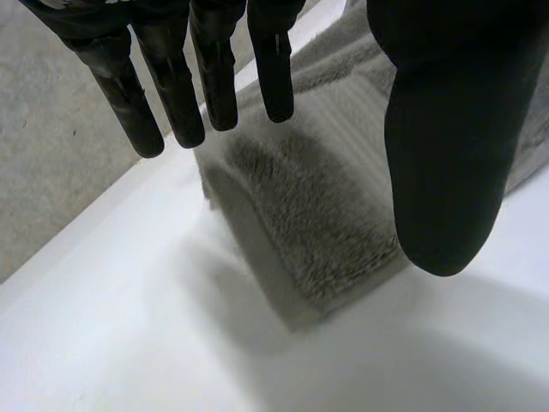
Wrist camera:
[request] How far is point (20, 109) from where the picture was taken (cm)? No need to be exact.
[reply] 51
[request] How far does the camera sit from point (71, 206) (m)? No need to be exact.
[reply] 0.57
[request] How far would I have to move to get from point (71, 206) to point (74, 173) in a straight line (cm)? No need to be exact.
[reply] 6
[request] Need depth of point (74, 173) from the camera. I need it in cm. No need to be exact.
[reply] 56
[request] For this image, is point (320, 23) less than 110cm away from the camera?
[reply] Yes.
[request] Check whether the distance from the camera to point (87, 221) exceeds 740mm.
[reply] No.
